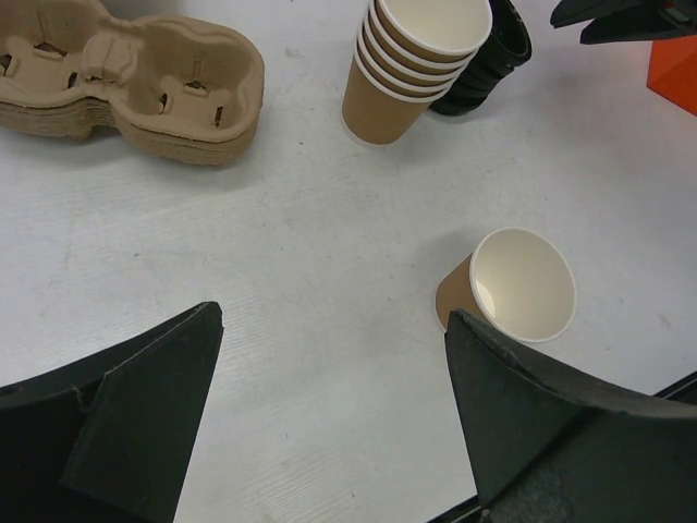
Q1. Would you say the brown pulp cup carrier at (x=175, y=81) is left or right of the gripper? Answer in a sentence.
A1. For the brown pulp cup carrier at (x=175, y=81), it's left.

Q2. What is the remaining forward travel for the fingers to reach the brown pulp cup carrier at (x=175, y=81), in mm? Tell me briefly.
A2. 255 millimeters or so.

